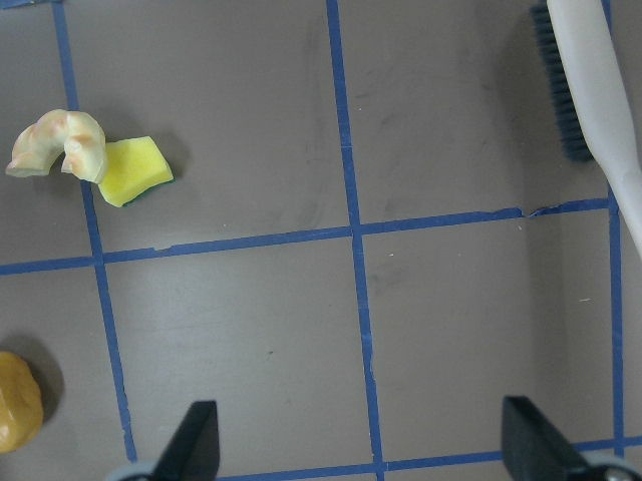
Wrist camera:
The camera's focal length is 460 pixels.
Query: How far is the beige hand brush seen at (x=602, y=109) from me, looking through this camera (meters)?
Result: About 0.363 m
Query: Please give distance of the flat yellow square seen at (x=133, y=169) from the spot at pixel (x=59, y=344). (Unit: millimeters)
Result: About 195 mm
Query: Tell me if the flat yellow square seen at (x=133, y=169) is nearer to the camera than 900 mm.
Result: Yep
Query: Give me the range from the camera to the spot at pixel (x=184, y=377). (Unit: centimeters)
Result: About 45.5 cm
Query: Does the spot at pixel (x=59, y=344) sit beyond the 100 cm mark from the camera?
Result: Nope
